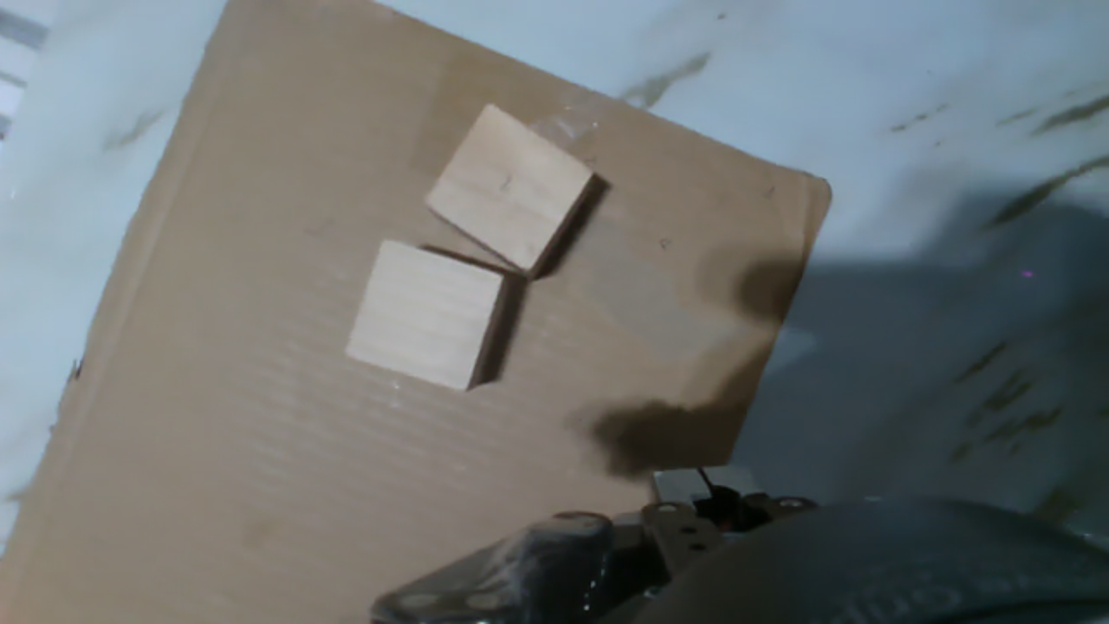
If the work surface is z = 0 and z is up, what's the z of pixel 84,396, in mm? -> 0mm
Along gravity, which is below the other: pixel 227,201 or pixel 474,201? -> pixel 227,201
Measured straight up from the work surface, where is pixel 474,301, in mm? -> 54mm
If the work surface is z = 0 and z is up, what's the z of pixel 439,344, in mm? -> 55mm
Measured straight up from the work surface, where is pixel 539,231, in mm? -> 54mm
